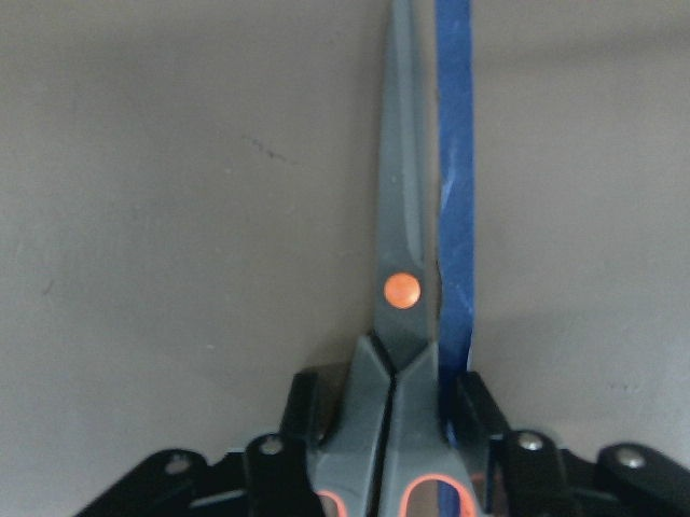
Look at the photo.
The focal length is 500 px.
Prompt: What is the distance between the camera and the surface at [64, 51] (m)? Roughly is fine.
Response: ~0.14 meters.

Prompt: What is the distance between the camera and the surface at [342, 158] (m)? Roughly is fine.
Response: ~0.14 meters.

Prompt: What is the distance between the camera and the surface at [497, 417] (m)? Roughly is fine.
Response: ~0.13 meters.

